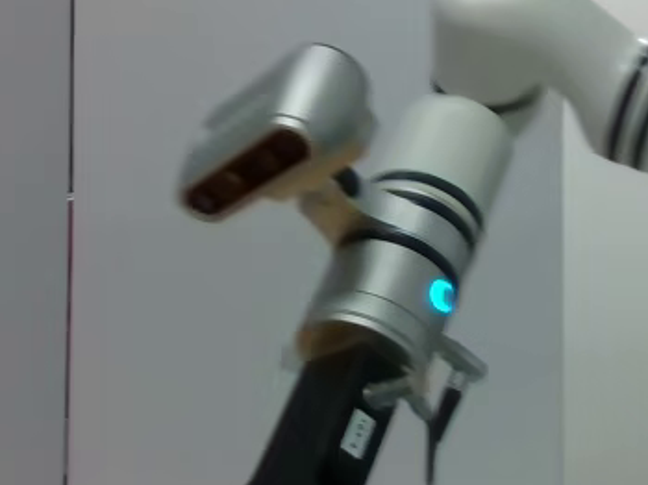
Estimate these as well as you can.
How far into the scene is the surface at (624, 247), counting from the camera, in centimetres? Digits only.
253

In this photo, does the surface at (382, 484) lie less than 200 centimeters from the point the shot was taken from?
yes

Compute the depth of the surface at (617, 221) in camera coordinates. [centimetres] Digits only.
254

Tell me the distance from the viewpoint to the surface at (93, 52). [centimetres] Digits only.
95

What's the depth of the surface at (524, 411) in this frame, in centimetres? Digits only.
84

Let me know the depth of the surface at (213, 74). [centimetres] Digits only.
92

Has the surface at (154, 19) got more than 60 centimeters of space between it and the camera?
yes

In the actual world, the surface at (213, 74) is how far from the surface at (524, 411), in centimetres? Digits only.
37

